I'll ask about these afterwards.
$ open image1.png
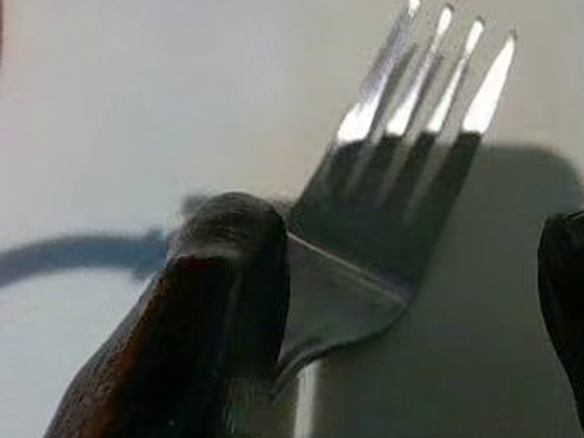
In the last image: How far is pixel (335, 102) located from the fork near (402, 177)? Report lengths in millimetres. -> 22 mm
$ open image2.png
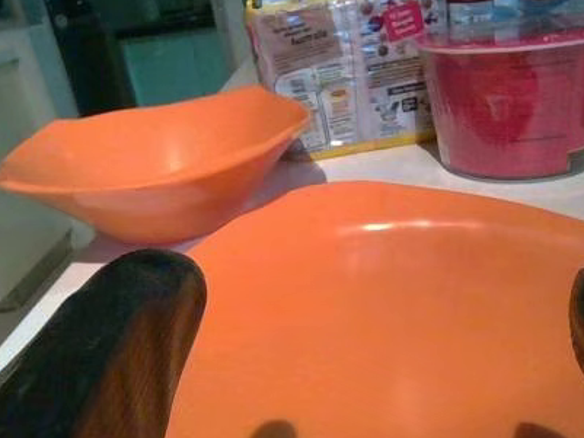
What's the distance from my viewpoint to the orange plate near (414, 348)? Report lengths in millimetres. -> 227 mm
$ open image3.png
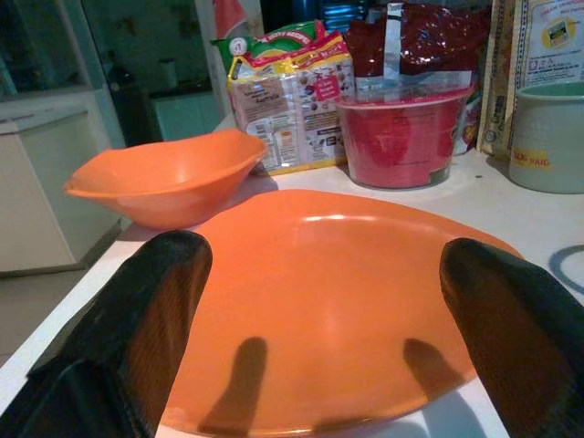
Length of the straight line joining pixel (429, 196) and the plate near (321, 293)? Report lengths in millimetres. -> 179 mm
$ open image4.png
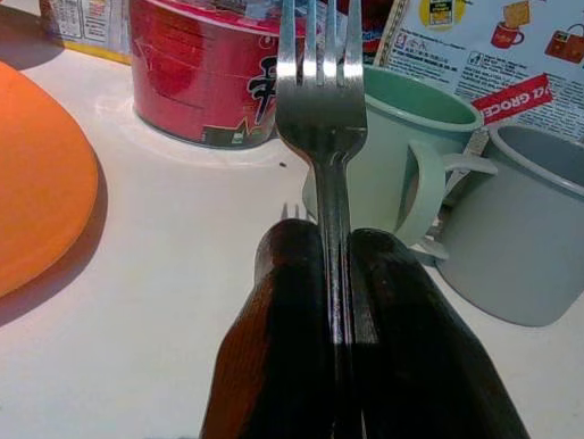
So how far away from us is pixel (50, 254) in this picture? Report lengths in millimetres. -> 175 mm
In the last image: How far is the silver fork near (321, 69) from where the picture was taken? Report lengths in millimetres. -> 136 mm
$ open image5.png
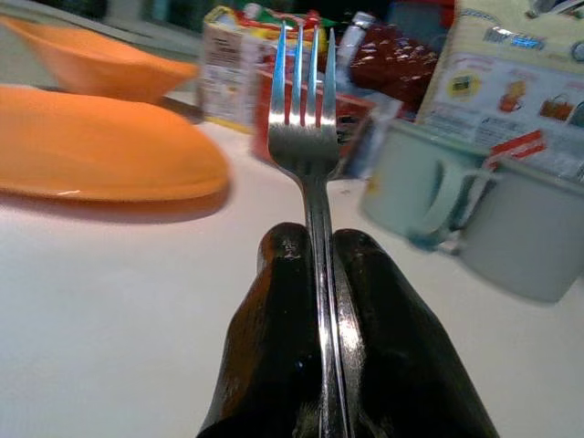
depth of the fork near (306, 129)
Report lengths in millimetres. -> 126 mm
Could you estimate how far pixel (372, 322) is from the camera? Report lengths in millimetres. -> 64 mm
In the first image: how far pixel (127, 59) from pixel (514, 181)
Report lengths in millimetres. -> 83 mm
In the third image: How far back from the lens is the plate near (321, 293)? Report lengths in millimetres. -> 232 mm
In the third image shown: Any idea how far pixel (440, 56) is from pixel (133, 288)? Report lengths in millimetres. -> 429 mm
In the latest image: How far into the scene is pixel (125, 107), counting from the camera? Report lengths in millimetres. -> 358 mm
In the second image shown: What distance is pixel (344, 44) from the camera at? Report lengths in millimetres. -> 433 mm
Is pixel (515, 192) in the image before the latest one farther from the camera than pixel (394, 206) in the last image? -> no
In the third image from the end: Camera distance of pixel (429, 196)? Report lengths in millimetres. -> 354 mm
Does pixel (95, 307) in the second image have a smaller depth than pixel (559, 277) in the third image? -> yes
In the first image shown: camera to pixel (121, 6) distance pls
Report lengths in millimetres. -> 156 mm
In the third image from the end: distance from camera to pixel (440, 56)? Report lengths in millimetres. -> 405 mm
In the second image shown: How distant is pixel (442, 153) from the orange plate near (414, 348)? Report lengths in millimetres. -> 209 mm
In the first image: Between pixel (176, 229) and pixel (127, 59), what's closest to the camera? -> pixel (176, 229)
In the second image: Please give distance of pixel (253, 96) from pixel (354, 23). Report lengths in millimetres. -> 89 mm
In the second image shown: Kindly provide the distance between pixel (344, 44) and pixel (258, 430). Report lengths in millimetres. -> 313 mm
